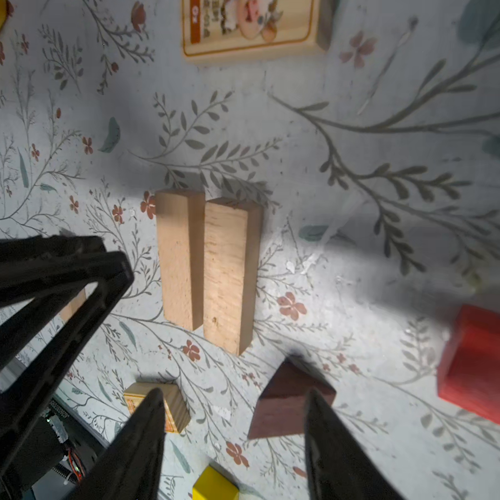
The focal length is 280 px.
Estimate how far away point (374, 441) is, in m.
0.133
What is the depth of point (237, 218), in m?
0.126
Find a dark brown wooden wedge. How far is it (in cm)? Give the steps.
Location: (281, 402)
Opposite edges: (272, 436), (311, 375)
Size in the image = sqrt((311 - 272)^2 + (436 - 375)^2) = 72 px
True size: about 3.4 cm
Distance from the camera = focal length * true size / size in the image = 280 * 3.4 / 72 = 13.2 cm
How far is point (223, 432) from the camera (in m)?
0.197
